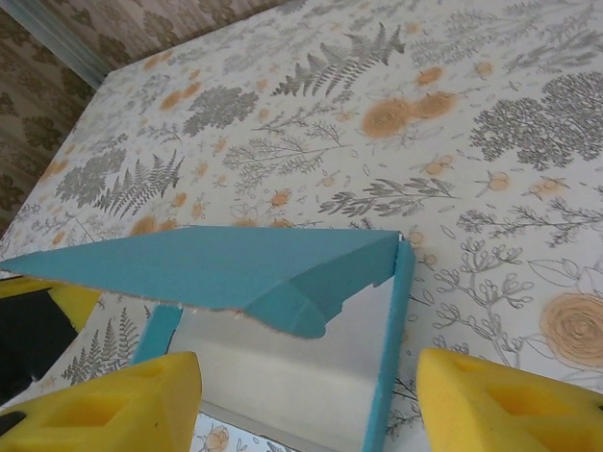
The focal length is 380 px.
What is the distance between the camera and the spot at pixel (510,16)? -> I'd say 32.7 centimetres.
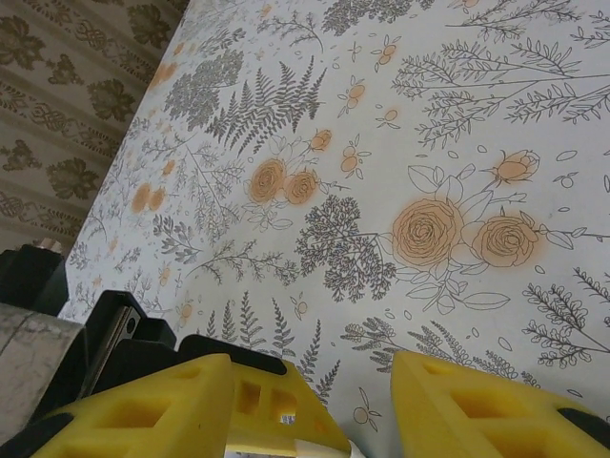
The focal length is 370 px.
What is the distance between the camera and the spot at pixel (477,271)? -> I'd say 18.2 centimetres.
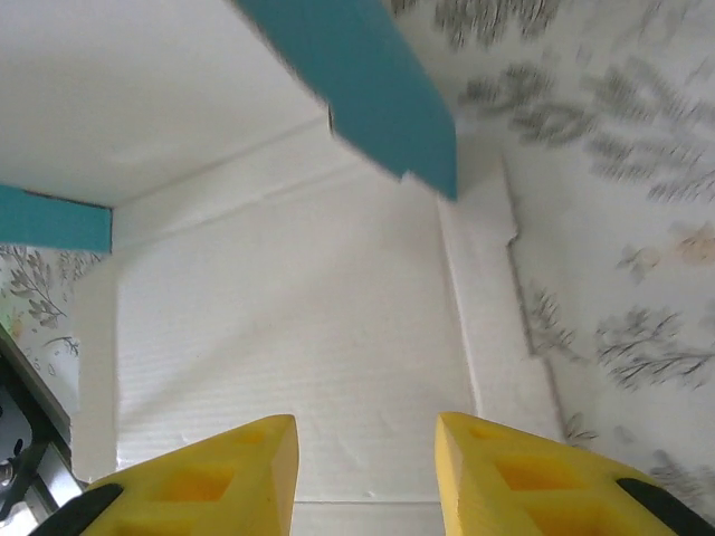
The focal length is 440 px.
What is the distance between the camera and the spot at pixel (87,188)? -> I'd say 22.1 centimetres.
